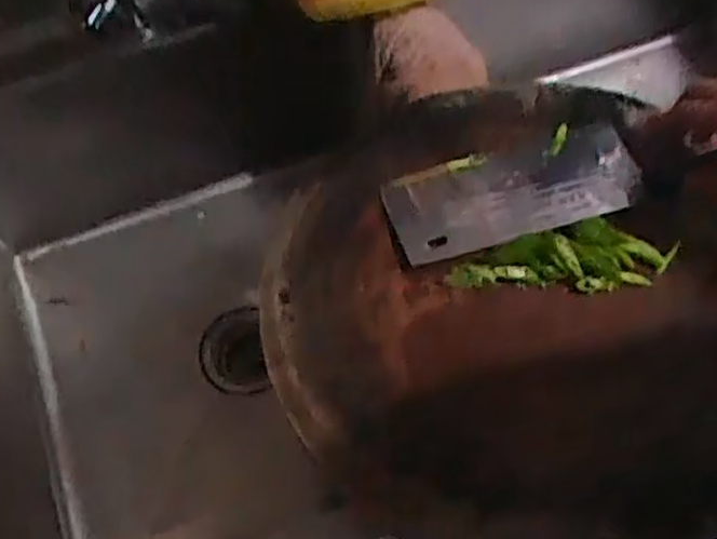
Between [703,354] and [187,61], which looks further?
[187,61]

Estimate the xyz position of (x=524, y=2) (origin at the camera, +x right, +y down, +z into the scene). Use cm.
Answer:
(21.0, -33.5, 96.9)

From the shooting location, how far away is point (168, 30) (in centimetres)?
87.5

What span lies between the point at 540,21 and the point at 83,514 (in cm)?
81.6

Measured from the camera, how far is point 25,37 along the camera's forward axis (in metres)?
0.843

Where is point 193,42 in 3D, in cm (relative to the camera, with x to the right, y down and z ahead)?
(-17.1, -23.5, 81.7)

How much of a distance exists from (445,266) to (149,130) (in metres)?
0.484

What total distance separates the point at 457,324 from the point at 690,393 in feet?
0.596

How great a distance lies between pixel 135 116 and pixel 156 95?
0.039 m

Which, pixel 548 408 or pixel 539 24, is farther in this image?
pixel 539 24

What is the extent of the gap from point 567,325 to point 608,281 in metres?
0.046

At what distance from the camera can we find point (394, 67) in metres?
0.747

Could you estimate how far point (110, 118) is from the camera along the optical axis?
0.904 meters

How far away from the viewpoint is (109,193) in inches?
40.68

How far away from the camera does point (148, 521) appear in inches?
31.42

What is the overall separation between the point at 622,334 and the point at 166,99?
0.574m

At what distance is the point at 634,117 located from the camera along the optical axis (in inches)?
25.15

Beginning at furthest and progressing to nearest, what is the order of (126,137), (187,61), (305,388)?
(126,137) → (187,61) → (305,388)

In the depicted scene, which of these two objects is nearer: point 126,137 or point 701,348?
point 701,348

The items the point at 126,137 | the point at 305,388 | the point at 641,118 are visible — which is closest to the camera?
the point at 305,388

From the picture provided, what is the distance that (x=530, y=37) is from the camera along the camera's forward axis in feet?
3.372

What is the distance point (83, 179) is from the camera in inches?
39.50

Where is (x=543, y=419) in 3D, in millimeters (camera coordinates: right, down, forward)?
(139, 113, 553)
